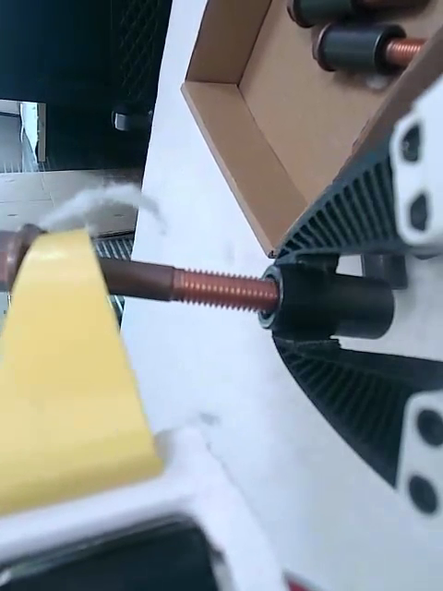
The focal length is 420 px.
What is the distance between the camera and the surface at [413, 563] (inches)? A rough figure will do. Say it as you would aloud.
eight inches

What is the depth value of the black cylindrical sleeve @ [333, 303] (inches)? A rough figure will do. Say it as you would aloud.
five inches

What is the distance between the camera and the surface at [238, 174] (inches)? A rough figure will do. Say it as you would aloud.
nine inches

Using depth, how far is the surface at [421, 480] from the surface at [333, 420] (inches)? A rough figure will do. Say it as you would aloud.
one inch

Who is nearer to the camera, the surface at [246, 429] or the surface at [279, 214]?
the surface at [279, 214]

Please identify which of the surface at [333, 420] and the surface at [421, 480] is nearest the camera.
the surface at [421, 480]

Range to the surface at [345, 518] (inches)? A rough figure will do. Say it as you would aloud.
ten inches

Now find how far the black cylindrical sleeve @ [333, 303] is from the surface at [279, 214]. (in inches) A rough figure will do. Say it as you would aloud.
four inches

